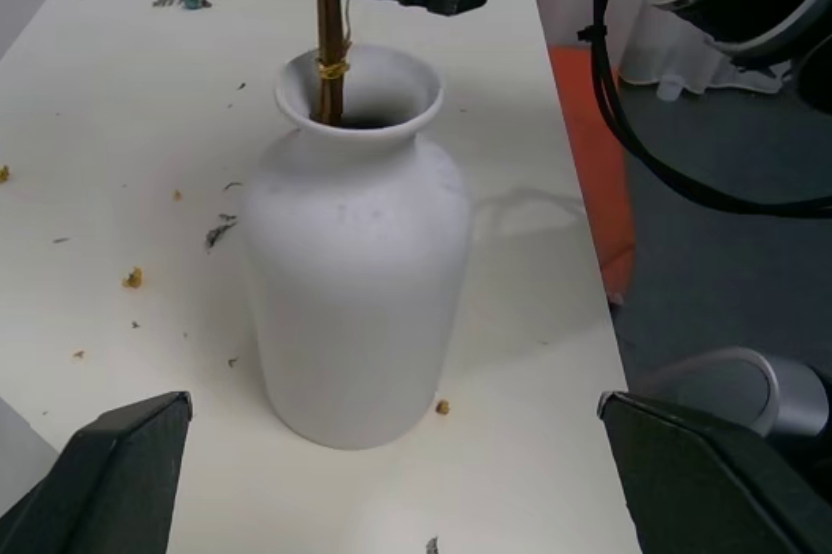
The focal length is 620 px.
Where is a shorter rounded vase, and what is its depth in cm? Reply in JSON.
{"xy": [356, 264], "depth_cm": 17.3}
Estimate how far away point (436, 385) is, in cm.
25.2
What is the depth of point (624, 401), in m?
0.095
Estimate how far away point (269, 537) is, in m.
0.227
